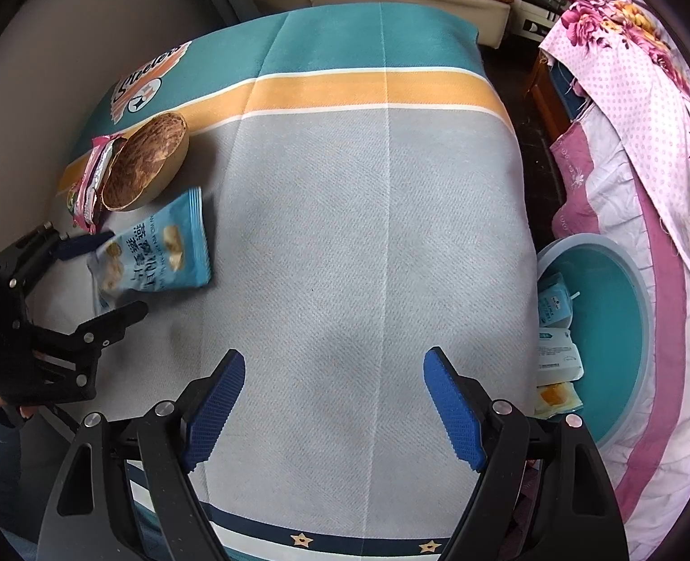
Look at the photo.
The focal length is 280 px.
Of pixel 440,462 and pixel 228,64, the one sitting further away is pixel 228,64.
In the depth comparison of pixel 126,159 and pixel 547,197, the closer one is pixel 126,159.
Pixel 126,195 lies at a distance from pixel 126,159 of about 4.2 centimetres.
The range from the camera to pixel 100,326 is 11.6 centimetres.
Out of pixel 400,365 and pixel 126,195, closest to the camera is pixel 400,365.
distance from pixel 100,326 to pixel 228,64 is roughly 28.2 centimetres
